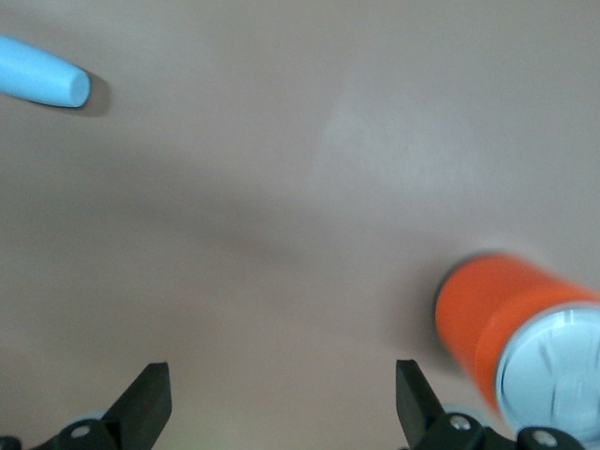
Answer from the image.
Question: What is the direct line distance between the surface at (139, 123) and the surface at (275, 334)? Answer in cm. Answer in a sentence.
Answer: The direct distance between the surface at (139, 123) and the surface at (275, 334) works out to 39.2 centimeters.

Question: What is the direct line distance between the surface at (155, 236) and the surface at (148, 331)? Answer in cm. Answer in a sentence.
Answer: The direct distance between the surface at (155, 236) and the surface at (148, 331) works out to 16.3 centimeters.

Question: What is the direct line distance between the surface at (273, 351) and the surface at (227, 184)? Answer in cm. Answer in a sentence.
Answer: The direct distance between the surface at (273, 351) and the surface at (227, 184) works out to 27.9 centimeters.

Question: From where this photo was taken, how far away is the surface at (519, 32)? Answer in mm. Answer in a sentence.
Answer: The depth of the surface at (519, 32) is 525 millimeters.

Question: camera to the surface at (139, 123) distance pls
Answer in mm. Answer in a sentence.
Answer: Looking through the camera, the surface at (139, 123) is about 587 millimeters away.

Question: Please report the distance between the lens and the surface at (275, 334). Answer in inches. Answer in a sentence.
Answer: The z-distance from the camera to the surface at (275, 334) is 24.5 inches.

